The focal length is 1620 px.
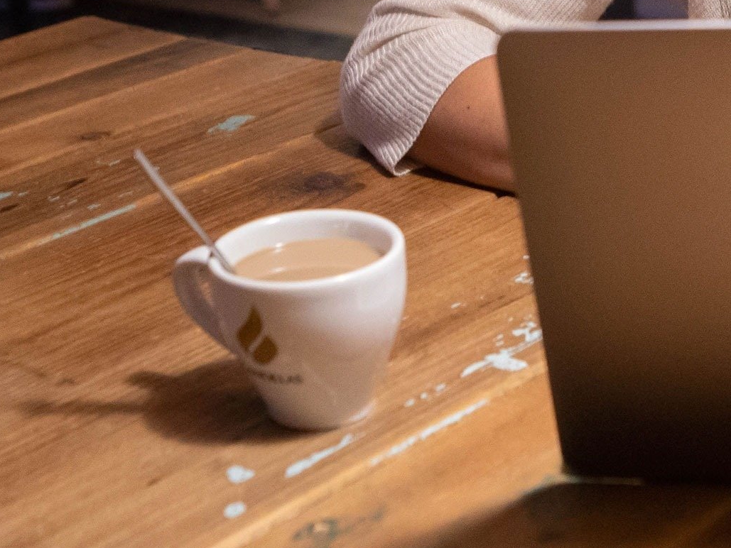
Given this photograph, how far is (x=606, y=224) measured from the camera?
598 mm

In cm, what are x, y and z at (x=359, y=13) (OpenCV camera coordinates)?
(-2, -67, 417)

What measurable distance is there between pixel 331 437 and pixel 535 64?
0.79 feet

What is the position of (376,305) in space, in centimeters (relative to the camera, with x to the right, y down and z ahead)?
(1, 1, 71)

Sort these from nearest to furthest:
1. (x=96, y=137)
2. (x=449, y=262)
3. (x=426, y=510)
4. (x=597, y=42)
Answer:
(x=597, y=42) → (x=426, y=510) → (x=449, y=262) → (x=96, y=137)

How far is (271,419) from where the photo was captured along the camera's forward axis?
762mm

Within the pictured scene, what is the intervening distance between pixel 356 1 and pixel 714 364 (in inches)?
148

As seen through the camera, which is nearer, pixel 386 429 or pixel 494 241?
pixel 386 429

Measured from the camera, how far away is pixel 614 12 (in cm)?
316

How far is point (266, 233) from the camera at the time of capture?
79 cm

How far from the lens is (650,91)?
22.1 inches

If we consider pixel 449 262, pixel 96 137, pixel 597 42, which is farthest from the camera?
pixel 96 137

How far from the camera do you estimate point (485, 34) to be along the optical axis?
1.12 m

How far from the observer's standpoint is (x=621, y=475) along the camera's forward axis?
0.68 m

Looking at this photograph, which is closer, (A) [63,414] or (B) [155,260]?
(A) [63,414]

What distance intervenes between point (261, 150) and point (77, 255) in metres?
0.19

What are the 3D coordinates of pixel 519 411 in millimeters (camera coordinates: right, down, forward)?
(71, 63, 745)

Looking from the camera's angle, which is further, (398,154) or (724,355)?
(398,154)

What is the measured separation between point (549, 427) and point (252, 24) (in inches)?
140

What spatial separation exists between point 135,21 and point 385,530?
12.7ft

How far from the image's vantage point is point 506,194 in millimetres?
1001

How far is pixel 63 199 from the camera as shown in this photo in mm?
1048

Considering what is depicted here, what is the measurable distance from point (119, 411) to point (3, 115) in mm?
506
